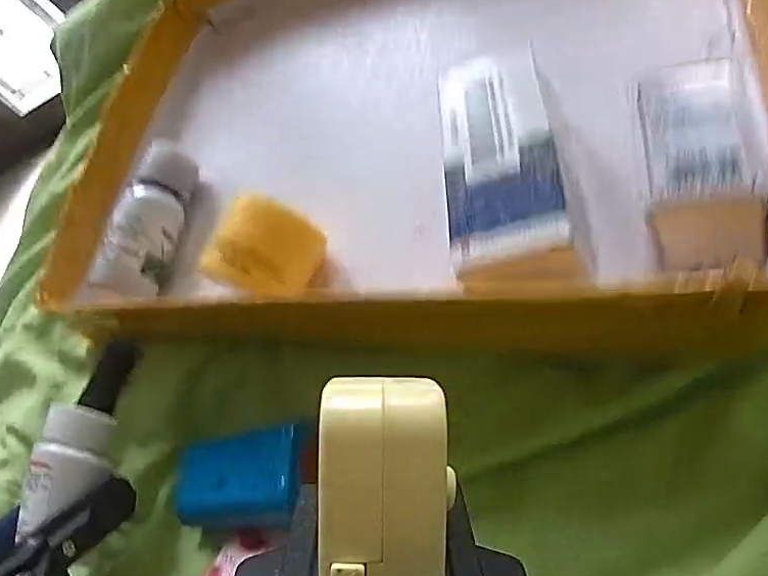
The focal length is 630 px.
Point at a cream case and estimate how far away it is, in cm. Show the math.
Pixel: (381, 556)
Edges: (319, 558), (445, 558)
Apparent size = 445 − 319 = 126 px
Physical size ≈ 1.8 cm
Depth = focal length × physical size / apparent size = 630 × 1.8 / 126 = 9.0 cm
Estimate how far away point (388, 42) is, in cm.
26.9
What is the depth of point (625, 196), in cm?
18.3
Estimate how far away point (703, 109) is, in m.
0.143
